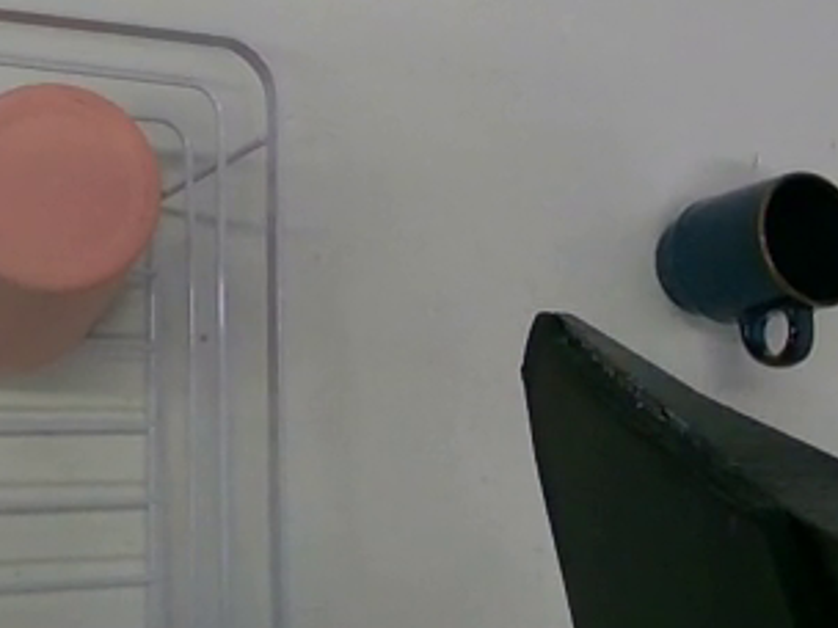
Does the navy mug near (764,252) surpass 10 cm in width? no
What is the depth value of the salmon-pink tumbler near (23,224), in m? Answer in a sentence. The depth of the salmon-pink tumbler near (23,224) is 0.294 m.
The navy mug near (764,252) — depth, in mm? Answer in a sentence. The z-distance from the camera to the navy mug near (764,252) is 478 mm.
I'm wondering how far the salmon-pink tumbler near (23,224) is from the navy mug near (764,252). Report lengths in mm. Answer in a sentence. The distance of the navy mug near (764,252) from the salmon-pink tumbler near (23,224) is about 341 mm.
